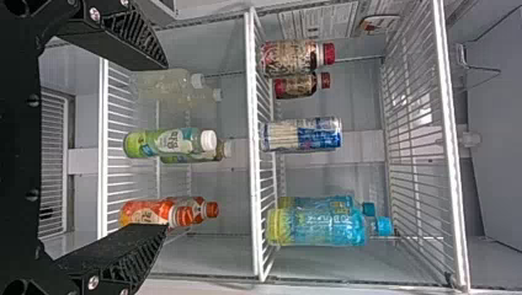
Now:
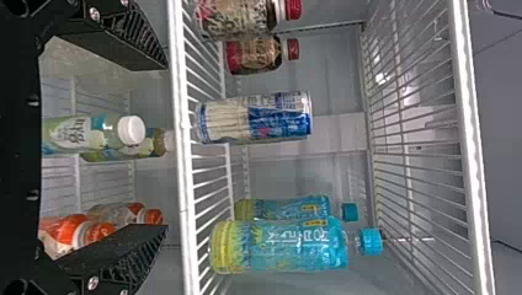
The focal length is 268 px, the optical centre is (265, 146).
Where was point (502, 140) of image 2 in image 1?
[498, 156]
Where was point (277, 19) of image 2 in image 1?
[317, 64]
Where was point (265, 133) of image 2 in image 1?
[308, 145]
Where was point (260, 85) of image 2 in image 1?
[297, 106]
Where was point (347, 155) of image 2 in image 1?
[367, 165]
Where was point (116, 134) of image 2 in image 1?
[199, 143]
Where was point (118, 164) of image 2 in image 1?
[184, 166]
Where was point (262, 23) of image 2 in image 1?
[307, 68]
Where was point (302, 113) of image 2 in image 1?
[335, 132]
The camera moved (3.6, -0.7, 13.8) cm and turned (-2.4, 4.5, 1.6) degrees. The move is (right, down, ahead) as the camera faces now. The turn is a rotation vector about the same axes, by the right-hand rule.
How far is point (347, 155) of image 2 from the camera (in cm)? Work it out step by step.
Same point in image 1: (367, 165)
Lens distortion: small
Without the rotation = (367, 165) rotated by (2.4, -4.5, -1.6) degrees = (344, 151)
Parallax in y = 151 - 155 = -4 px, too small to triangulate
Depth: about 60.6 cm
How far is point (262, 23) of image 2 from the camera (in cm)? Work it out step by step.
Same point in image 1: (307, 68)
Lens distortion: small
Without the rotation = (307, 68) rotated by (2.4, -4.5, -1.6) degrees = (284, 56)
Parallax in y = 56 - 23 = 33 px
Pixels from centre = 56 - 146 = -90 px
Depth = (focal length * move down - pixels from centre * move ahead) / parallax = (268 * (-0.7) - (-90) * 13.8) / 33 = (-187.6 - (-1242)) / 33 = 1054.4 / 33 = 32.0 cm
